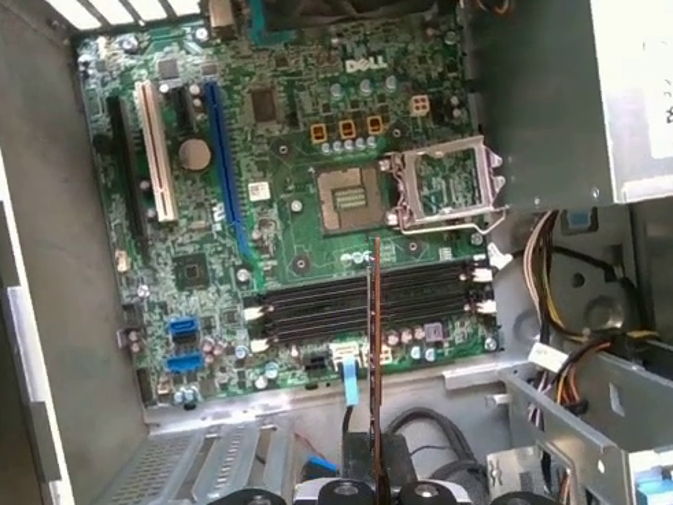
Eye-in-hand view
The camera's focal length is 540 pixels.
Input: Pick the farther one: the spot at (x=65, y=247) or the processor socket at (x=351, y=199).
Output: The processor socket at (x=351, y=199)
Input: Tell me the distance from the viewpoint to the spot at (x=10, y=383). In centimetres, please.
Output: 20.2cm
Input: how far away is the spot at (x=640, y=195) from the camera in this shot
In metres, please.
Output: 0.223m
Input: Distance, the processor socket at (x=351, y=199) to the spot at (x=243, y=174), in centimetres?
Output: 7.3cm
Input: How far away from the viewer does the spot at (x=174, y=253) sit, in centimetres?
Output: 35.6cm
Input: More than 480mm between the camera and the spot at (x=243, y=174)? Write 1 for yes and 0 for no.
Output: 0
